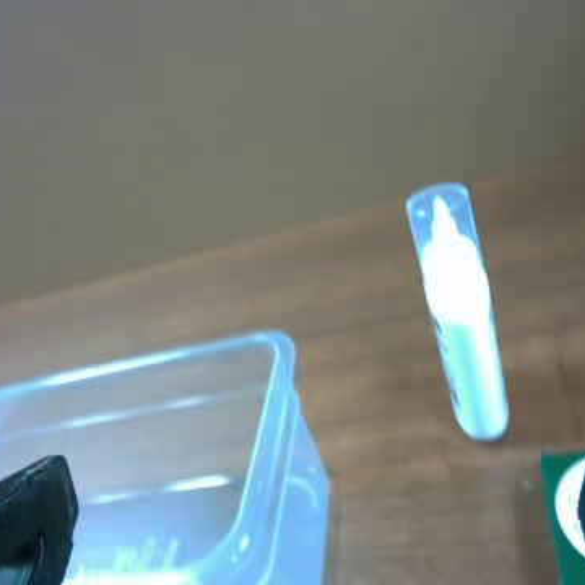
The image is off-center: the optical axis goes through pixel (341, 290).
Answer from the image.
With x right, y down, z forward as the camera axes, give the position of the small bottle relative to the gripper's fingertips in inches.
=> [2.1, -1.5, 6.0]
